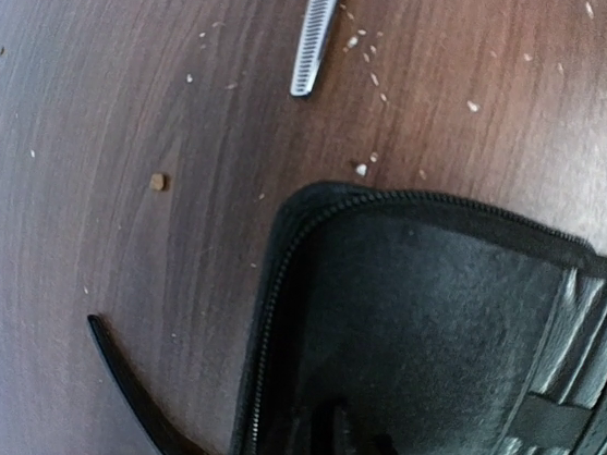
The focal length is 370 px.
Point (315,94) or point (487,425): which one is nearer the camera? point (487,425)
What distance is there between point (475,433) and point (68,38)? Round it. 31 cm
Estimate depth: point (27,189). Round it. 21 cm
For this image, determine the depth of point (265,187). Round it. 14 cm
